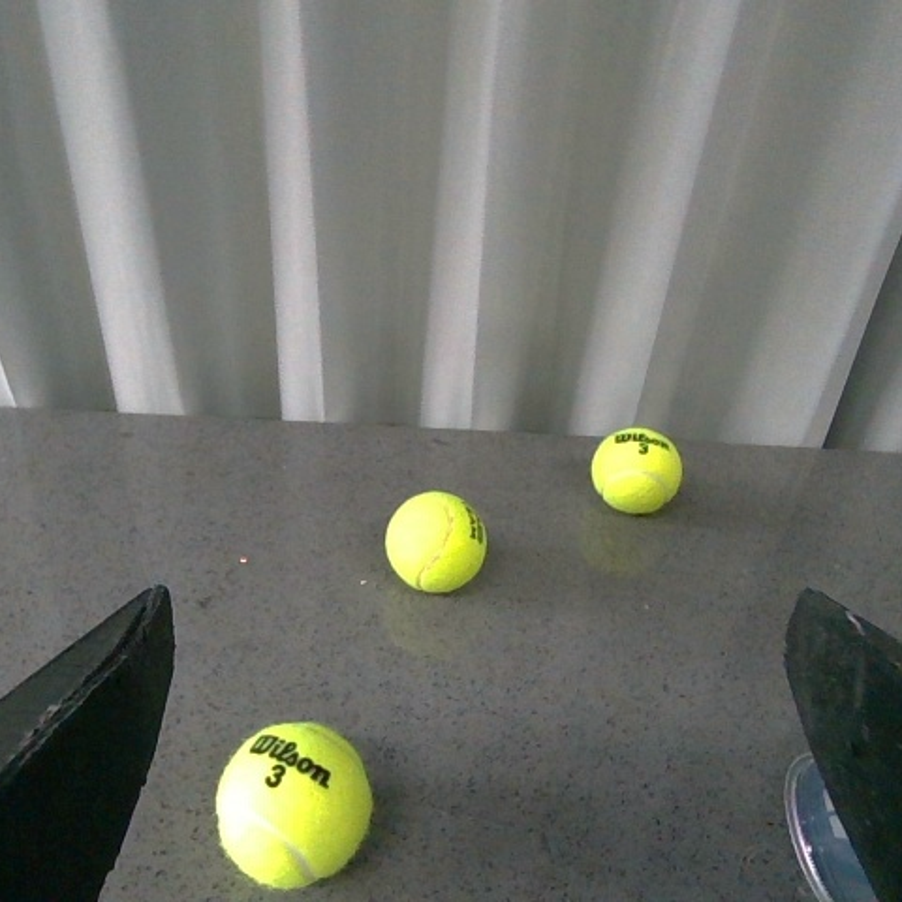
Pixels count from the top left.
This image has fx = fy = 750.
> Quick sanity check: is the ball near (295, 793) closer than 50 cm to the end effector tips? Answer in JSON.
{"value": true}
